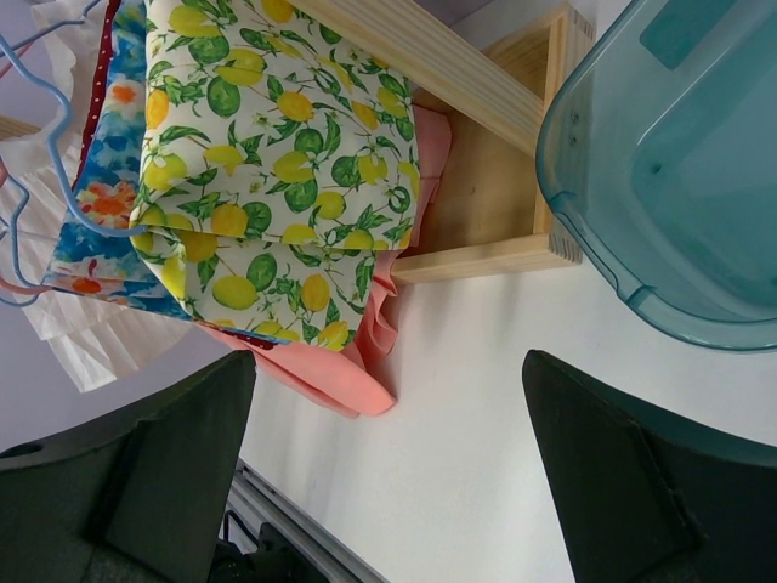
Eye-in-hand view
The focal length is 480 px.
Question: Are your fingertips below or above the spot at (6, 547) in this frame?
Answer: above

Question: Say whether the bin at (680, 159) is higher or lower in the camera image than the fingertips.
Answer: higher

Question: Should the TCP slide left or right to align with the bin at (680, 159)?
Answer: right

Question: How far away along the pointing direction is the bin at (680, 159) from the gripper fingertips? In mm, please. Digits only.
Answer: 236

